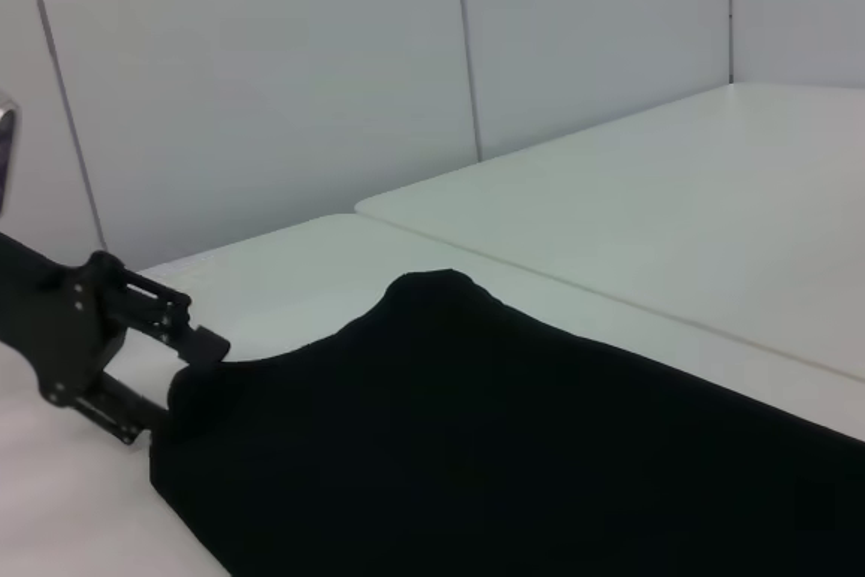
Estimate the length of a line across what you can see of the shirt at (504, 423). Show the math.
Physical size ≈ 32.3 cm
Opposite edges: (165, 423), (814, 423)
Size in the image = 814 - 165 = 649 px
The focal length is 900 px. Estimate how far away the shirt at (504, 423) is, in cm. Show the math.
Distance = focal length * physical size / size in the image = 900 * 32.3 / 649 = 44.8 cm
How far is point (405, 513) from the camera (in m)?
0.39
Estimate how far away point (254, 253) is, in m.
0.77
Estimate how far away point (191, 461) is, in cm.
44.8
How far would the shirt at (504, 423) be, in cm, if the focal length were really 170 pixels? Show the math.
Distance = focal length * physical size / size in the image = 170 * 32.3 / 649 = 8.5 cm
